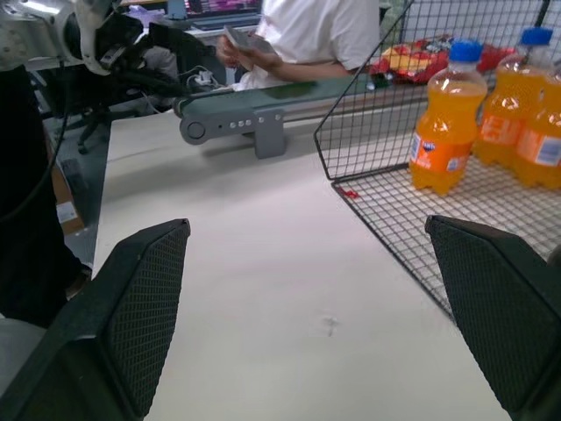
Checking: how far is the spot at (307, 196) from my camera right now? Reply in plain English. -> The camera is separated from the spot at (307, 196) by 41.7 cm.
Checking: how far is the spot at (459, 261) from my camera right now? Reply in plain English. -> The camera is separated from the spot at (459, 261) by 8.4 cm.
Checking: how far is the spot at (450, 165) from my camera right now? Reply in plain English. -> The camera is separated from the spot at (450, 165) by 37.6 cm.
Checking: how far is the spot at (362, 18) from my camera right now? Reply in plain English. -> The camera is separated from the spot at (362, 18) by 93.6 cm.
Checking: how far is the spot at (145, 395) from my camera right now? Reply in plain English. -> The camera is separated from the spot at (145, 395) by 7.0 cm.
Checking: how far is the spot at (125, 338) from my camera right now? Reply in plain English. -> The camera is separated from the spot at (125, 338) by 6.3 cm.
